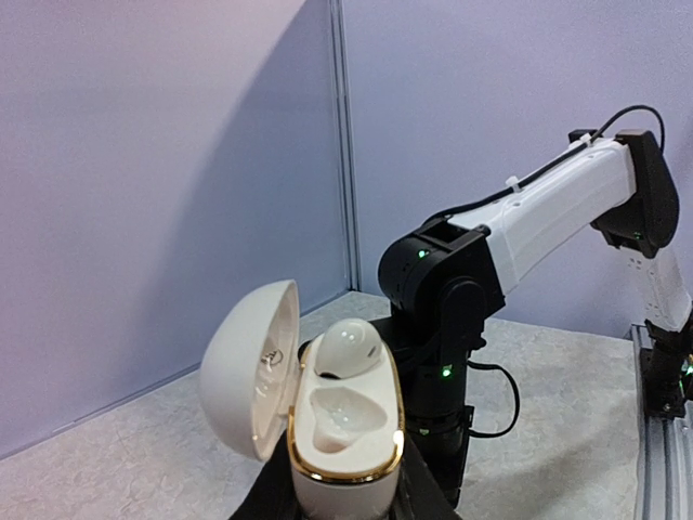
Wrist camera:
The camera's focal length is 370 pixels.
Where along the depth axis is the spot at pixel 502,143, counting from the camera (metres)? Approx. 0.717 m.
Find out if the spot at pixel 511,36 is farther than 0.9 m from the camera No.
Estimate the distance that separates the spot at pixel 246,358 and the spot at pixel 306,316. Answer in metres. Approx. 0.780 m.
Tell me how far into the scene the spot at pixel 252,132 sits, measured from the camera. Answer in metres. Approx. 0.727 m.
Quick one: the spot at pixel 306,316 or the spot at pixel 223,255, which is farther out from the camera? The spot at pixel 306,316.
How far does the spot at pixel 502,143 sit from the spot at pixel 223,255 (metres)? Approx. 0.626 m.
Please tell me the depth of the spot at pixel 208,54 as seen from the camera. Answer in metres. Approx. 0.610 m.
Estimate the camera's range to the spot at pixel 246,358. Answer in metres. Approx. 0.072 m.
